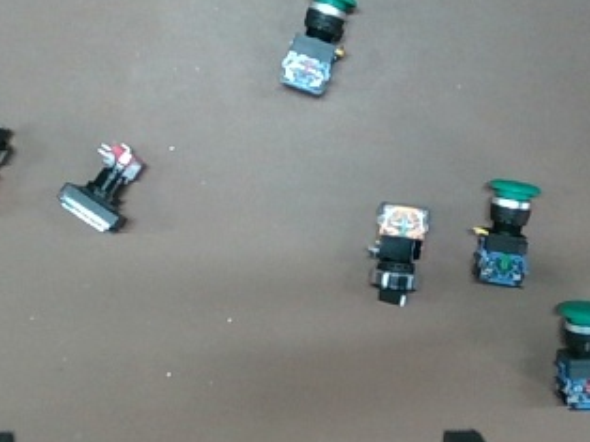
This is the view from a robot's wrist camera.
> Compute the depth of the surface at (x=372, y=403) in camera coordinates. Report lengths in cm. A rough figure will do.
roughly 59 centimeters
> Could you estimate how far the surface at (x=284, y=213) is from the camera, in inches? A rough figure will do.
roughly 23 inches
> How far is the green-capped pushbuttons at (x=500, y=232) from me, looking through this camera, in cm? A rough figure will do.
roughly 56 centimeters
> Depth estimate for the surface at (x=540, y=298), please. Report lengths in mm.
roughly 579 millimeters
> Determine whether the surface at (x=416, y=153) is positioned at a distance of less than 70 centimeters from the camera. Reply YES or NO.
YES
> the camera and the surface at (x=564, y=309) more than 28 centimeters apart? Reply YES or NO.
YES
